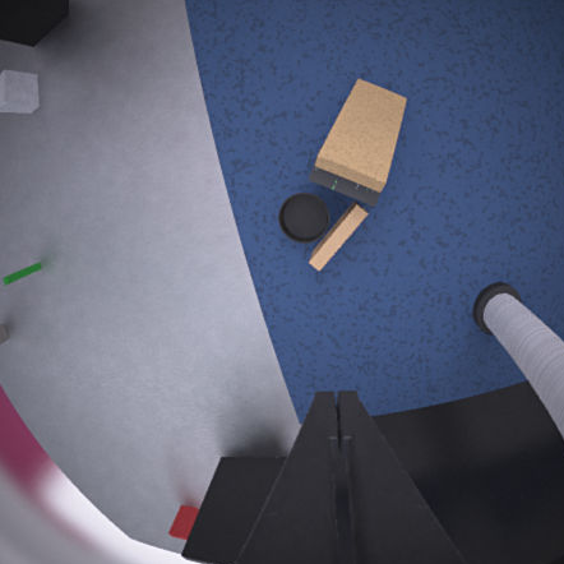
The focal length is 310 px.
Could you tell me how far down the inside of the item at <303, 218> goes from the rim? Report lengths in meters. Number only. 0.021
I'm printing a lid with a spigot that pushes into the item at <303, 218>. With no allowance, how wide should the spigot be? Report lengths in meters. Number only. 0.067
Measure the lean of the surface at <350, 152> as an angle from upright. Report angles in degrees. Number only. 47
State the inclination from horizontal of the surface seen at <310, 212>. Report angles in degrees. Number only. 0
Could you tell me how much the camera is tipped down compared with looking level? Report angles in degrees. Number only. 68
